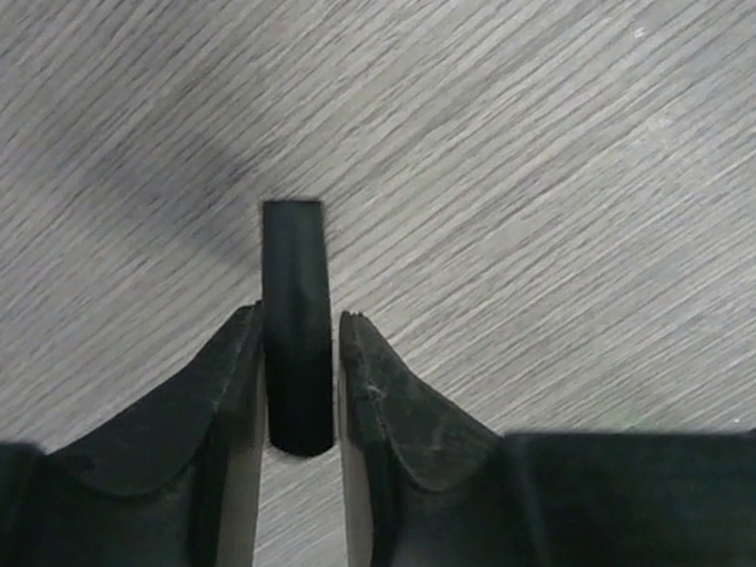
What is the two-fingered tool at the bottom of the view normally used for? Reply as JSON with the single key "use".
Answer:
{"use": "gripping and holding objects"}
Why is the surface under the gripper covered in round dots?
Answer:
It isn't dotted; the surface is grey with fine diagonal streaks.
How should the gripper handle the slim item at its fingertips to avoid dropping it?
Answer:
Close the fingers evenly on its two long sides and keep a steady, gentle grip while moving.
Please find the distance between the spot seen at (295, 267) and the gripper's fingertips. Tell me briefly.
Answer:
1.1 inches in a straight line.
